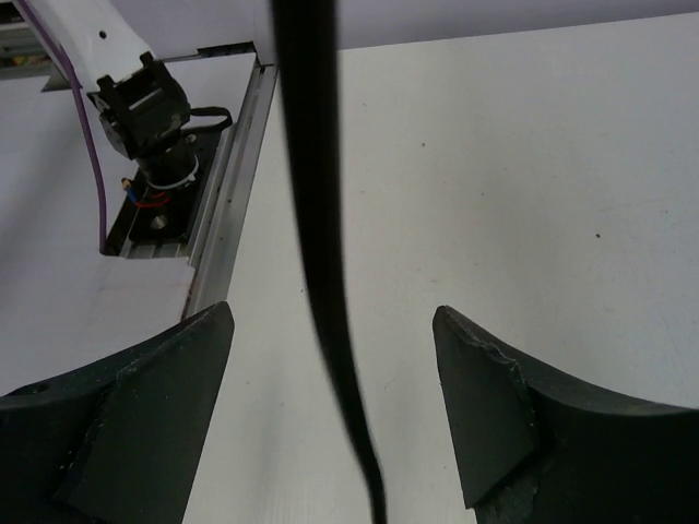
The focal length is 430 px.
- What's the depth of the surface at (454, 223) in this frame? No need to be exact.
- 44 centimeters
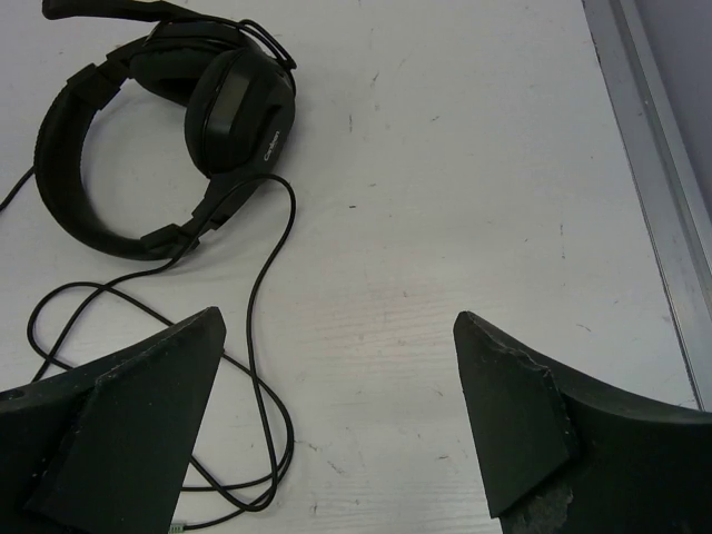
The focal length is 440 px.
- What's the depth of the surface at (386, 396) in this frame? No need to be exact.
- 27 centimeters
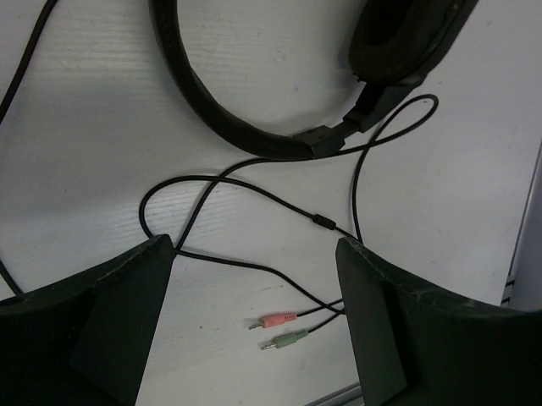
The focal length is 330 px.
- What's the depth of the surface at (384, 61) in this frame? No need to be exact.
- 20 centimeters
